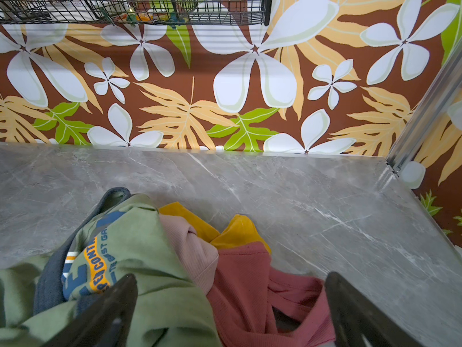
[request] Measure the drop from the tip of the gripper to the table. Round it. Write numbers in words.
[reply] twenty-one centimetres
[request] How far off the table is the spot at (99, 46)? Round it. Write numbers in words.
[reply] twenty-two centimetres
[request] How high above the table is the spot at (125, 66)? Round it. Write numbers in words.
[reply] nineteen centimetres
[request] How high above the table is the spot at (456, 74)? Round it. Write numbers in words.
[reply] eighteen centimetres
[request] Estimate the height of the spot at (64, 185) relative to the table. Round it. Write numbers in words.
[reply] zero centimetres
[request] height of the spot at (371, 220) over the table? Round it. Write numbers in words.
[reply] zero centimetres
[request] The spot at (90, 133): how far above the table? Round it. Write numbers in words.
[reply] two centimetres
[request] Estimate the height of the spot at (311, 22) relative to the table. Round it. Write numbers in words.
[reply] twenty-six centimetres
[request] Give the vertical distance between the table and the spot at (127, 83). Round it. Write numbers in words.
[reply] fifteen centimetres
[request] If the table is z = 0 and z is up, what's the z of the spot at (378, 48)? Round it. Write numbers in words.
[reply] twenty-two centimetres
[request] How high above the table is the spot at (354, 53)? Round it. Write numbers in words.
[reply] twenty-one centimetres
